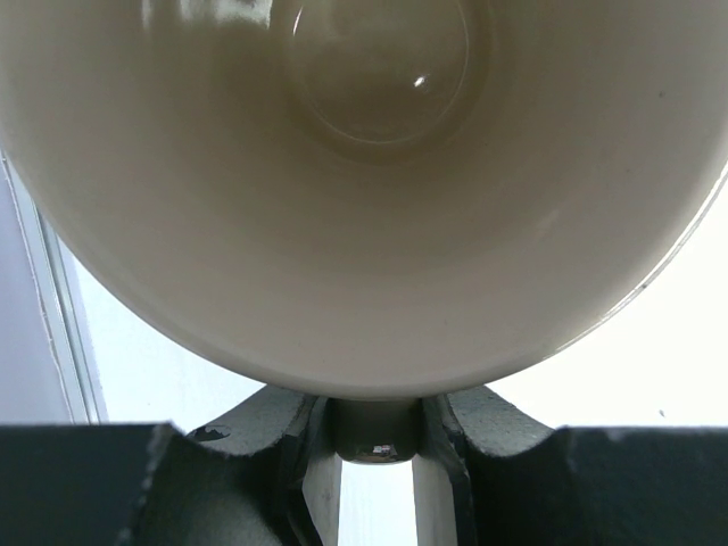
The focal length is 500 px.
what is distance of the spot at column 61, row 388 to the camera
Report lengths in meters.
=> 0.314 meters
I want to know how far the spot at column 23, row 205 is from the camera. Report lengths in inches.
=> 10.8 inches
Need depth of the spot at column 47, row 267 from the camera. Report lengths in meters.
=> 0.288 meters
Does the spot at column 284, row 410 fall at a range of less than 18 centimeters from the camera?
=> yes
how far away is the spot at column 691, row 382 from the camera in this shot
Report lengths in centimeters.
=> 23.8 centimeters
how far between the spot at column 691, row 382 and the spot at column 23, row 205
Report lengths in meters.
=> 0.363 meters
